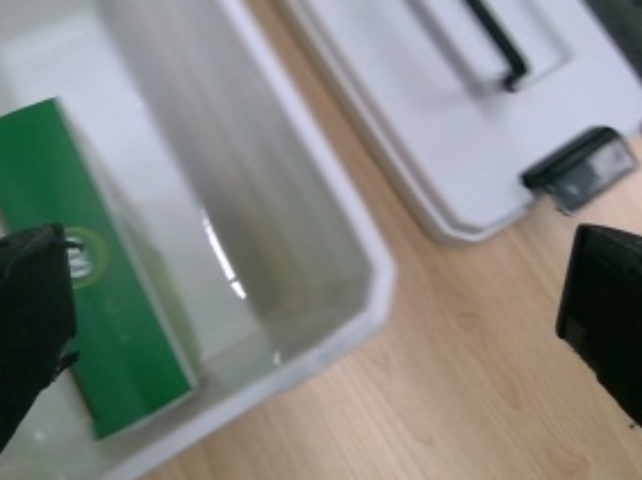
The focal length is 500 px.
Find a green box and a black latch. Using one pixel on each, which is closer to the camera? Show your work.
Green box: at (44, 167), depth: about 13.7 cm
Black latch: at (577, 167), depth: about 29.0 cm
Comparison: 13.7 < 29.0
Closer to the camera: green box
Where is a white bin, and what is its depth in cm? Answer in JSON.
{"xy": [351, 246], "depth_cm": 16.9}
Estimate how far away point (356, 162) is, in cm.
30.9
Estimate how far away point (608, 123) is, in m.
0.311
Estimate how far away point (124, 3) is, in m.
0.293
